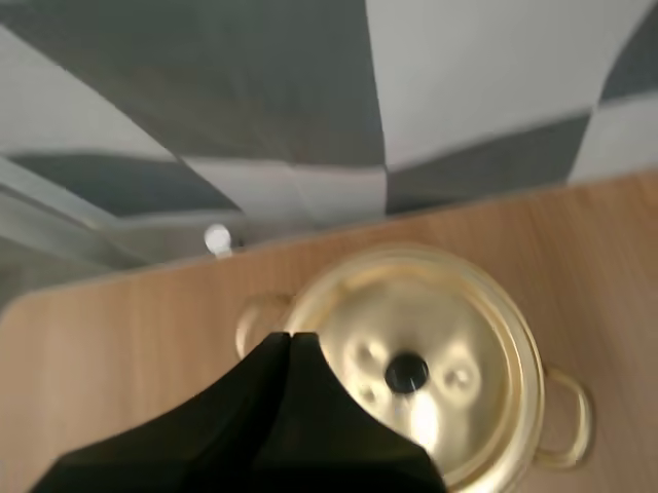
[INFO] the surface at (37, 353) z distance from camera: 0.387 metres
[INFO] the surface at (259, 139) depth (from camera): 0.270 metres
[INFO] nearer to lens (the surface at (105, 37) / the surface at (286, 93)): the surface at (105, 37)
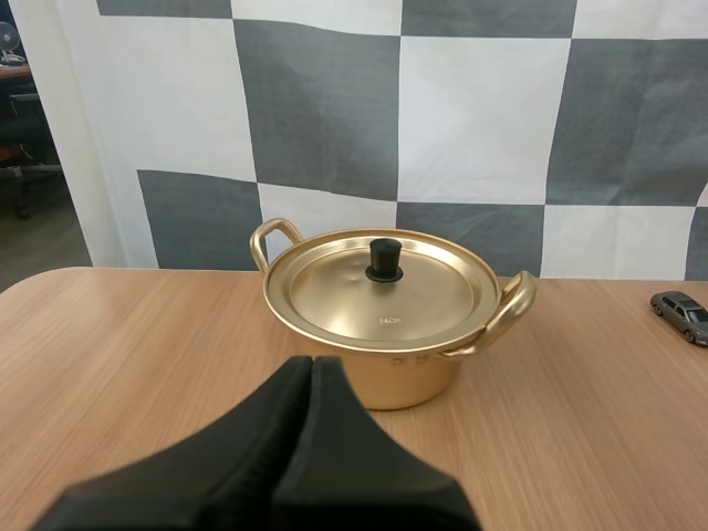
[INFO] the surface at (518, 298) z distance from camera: 0.264 metres
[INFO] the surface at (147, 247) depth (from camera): 0.556 metres
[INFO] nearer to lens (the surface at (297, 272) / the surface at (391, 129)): the surface at (297, 272)
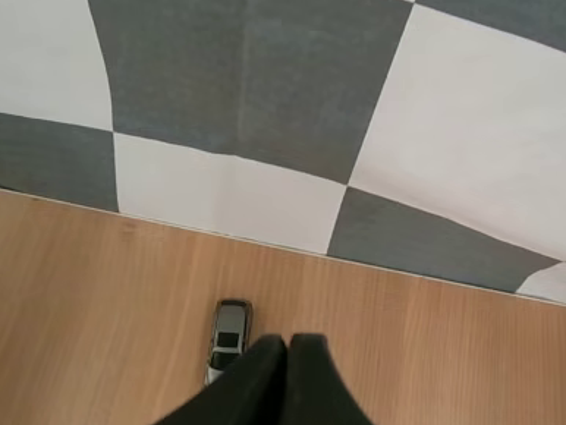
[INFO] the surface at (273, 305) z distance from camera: 0.424 metres
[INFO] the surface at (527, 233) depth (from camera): 0.355 metres
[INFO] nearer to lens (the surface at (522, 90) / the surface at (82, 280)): the surface at (522, 90)
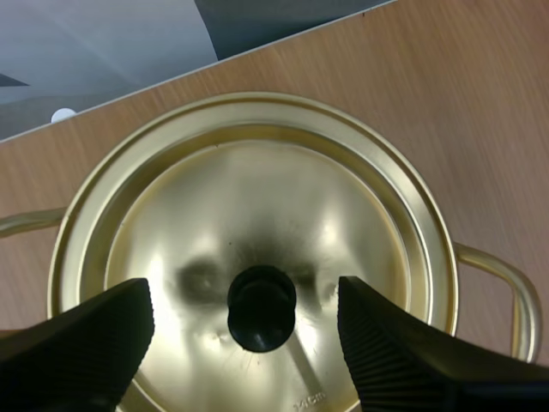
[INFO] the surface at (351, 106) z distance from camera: 0.218 metres
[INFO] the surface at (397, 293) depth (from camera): 0.153 metres
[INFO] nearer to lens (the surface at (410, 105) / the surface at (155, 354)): the surface at (155, 354)
